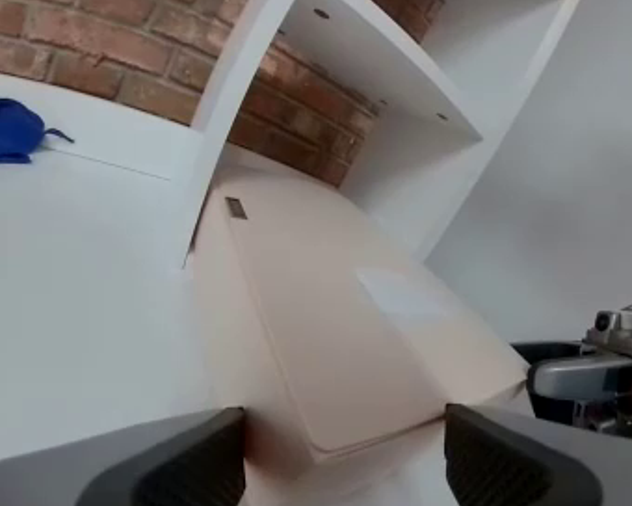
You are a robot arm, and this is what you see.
The camera is separated from the spot at x=515, y=263 by 520 mm.
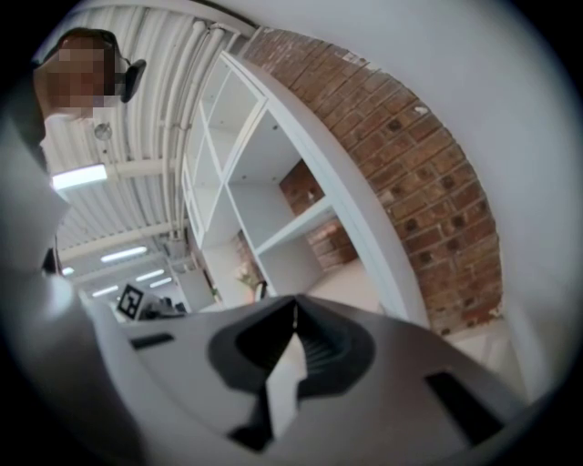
The camera is separated from the spot at x=300, y=136 by 199 mm.
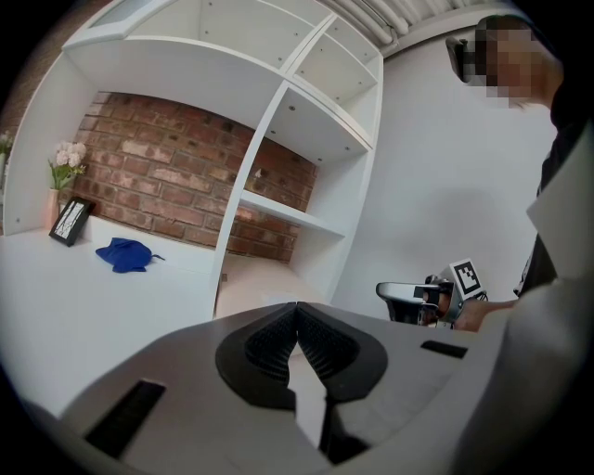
The camera is separated from the spot at x=389, y=209 by 573 mm.
